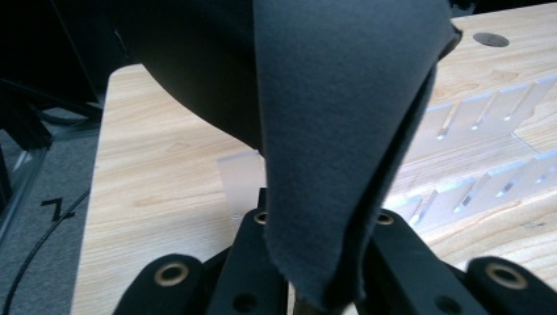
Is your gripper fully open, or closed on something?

Closed on something

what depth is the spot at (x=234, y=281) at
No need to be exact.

6 cm

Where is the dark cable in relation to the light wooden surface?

On the floor, to its left

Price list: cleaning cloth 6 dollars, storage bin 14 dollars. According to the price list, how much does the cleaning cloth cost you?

The cleaning cloth costs 6 dollars.

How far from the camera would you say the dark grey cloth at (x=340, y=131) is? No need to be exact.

5 cm

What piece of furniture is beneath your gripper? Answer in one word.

Table

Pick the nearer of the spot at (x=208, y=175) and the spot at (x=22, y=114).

the spot at (x=208, y=175)

